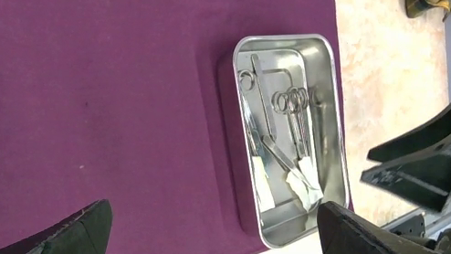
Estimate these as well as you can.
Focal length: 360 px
Are my fingertips within 0.73 m of the shiny steel tray at 298,61? (Y/N) Y
